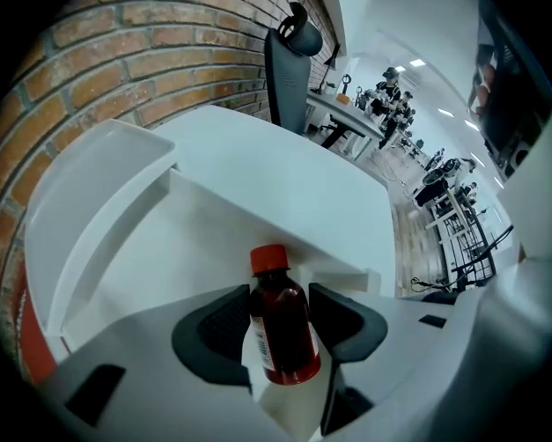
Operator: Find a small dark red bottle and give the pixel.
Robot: [281, 335]
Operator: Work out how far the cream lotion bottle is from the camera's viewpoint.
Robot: can't see any cream lotion bottle
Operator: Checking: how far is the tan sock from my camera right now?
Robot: no tan sock in view
